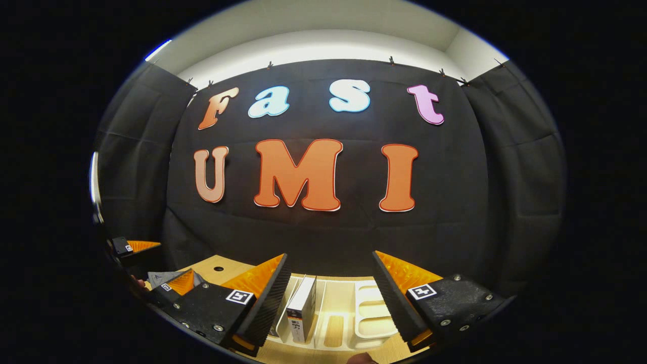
the point at column 440, row 146 further from lens than the point at column 200, row 114 No
How far away does the point at column 347, row 155 sit from the point where this was shot (inches)? A rough figure will do. 25
Camera-to-point at column 280, row 77 range (inches)? A rough figure will do. 27
